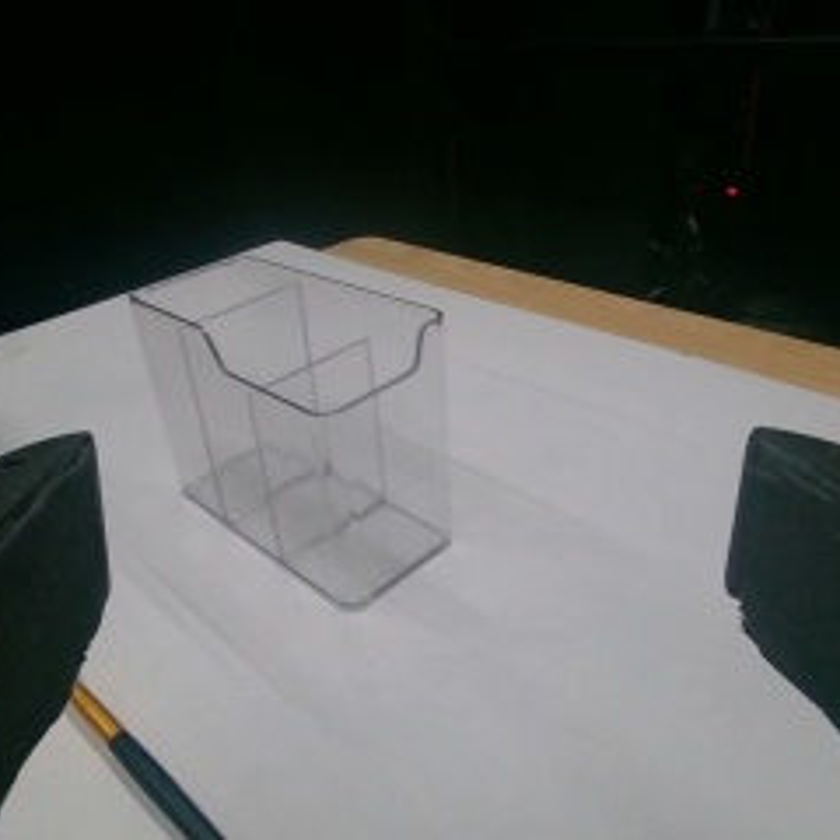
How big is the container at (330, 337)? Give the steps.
Actual size ≈ 15.1 cm
Edges: (273, 262), (366, 603)
Size in pixels = √((366 - 273)² + (603 - 262)²) = 353 px
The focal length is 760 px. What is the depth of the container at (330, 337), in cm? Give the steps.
Depth = focal length × actual size / size in pixels = 760 × 15.1 / 353 = 32.5 cm
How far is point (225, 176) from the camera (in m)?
1.208
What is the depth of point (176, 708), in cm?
25.9
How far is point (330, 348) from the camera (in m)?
0.323
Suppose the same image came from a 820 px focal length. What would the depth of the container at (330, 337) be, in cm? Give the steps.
Depth = focal length × actual size / size in pixels = 820 × 15.1 / 353 = 35.1 cm
